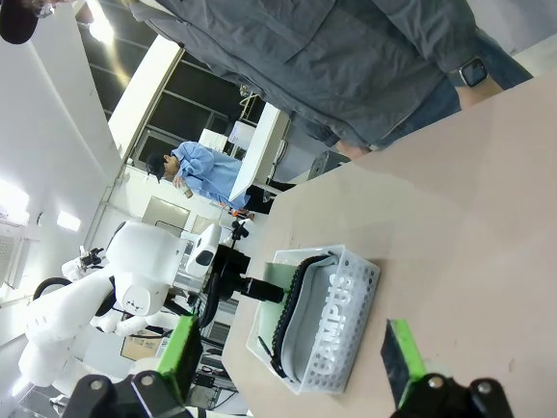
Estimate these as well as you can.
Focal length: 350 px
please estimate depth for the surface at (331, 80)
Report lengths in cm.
about 49.8 cm
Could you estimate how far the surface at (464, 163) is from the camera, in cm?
about 40.4 cm
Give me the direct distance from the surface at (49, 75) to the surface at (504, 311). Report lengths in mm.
about 3592 mm
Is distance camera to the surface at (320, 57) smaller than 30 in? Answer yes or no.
yes
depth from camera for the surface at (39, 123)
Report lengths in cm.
about 279.8 cm
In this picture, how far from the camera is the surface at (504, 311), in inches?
about 11.0 in
